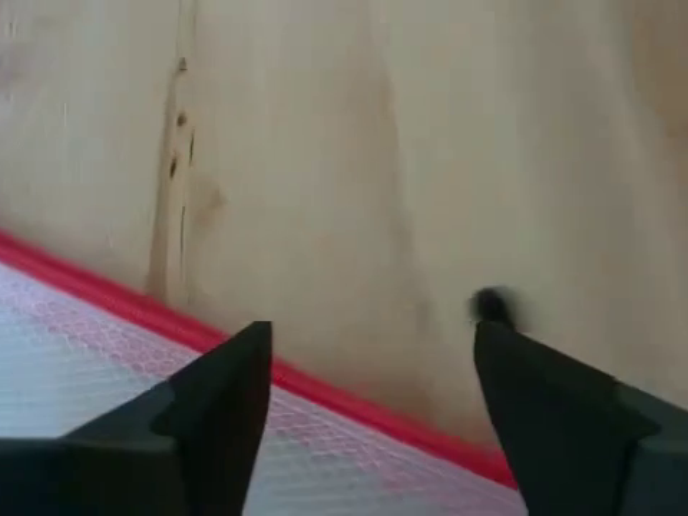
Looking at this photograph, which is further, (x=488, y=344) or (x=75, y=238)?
(x=75, y=238)

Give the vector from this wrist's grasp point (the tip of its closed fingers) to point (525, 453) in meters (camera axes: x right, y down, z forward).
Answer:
(0.025, 0.016, -0.025)

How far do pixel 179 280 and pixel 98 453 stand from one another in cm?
13.8

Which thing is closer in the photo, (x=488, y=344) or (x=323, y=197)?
(x=488, y=344)

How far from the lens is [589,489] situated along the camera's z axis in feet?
0.220

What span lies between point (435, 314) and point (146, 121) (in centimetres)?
14.0

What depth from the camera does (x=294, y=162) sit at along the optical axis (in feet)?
0.587

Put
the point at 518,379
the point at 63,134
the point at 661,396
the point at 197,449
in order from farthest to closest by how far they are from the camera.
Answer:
the point at 63,134, the point at 661,396, the point at 518,379, the point at 197,449

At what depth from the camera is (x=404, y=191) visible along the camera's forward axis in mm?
171

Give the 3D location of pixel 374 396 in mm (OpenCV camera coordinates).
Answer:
(10, 45, 152)

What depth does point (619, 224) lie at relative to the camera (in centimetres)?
16.0

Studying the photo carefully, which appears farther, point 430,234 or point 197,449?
point 430,234

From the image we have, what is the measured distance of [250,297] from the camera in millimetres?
165

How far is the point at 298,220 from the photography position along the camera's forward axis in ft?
0.564

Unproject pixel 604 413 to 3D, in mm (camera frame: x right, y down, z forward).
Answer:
(37, 22, 65)

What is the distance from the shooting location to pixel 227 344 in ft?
0.290

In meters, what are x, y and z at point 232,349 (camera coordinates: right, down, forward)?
(-0.021, 0.017, 0.086)

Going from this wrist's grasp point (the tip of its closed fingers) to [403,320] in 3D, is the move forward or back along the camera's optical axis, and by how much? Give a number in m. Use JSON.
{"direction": "forward", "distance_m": 0.049}

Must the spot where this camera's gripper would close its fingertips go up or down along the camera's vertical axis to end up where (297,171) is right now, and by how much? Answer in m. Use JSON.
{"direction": "up", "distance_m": 0.053}

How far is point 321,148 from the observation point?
0.589ft

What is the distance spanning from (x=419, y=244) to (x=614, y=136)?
8.2 cm

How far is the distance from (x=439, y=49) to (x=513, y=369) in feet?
0.476

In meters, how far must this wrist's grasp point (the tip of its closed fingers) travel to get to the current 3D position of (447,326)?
0.054

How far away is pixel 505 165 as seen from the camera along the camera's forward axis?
17.0 centimetres

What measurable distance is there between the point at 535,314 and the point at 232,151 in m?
0.127

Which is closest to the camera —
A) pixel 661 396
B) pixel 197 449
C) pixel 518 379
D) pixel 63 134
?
pixel 197 449

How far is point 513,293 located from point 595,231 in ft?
0.119
